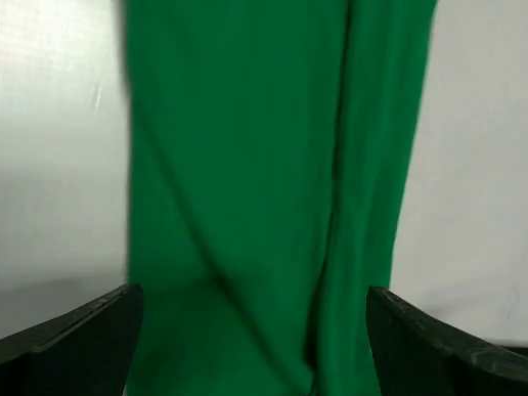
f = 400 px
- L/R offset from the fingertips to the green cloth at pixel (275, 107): 0.9 centimetres to the right
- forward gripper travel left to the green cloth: 10.3 centimetres
